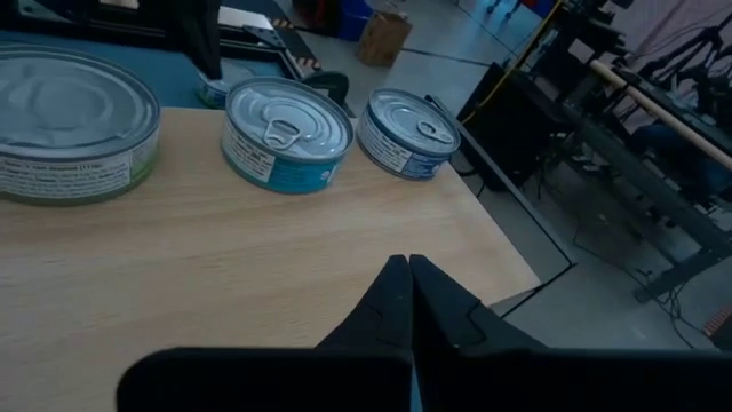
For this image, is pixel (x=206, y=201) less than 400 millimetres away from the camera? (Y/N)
Y.
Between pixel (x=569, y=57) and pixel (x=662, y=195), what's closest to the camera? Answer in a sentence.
The closer one is pixel (x=662, y=195).
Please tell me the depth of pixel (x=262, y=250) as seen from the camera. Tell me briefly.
209 millimetres.
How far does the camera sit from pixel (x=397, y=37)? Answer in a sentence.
It's 2710 millimetres away.
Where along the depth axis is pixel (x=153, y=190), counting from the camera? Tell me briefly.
Maybe 204 millimetres.
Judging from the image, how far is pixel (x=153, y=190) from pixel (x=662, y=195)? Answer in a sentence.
I'd say 2475 millimetres.
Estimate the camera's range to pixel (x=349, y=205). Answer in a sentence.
The camera is 261 millimetres from pixel (x=349, y=205).
